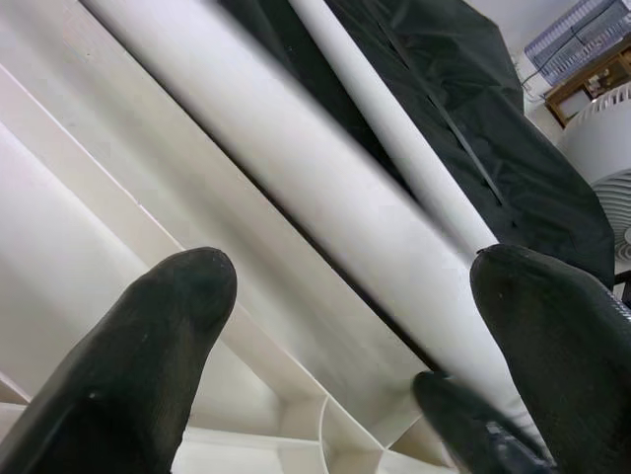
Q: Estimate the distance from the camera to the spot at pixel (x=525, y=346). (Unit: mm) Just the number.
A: 78
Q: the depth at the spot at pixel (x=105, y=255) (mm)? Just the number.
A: 158
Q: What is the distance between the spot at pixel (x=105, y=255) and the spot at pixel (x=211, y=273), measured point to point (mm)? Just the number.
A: 94
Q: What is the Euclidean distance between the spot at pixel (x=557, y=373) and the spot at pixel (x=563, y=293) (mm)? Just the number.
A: 14
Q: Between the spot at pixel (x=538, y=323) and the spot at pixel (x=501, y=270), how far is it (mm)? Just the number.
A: 14
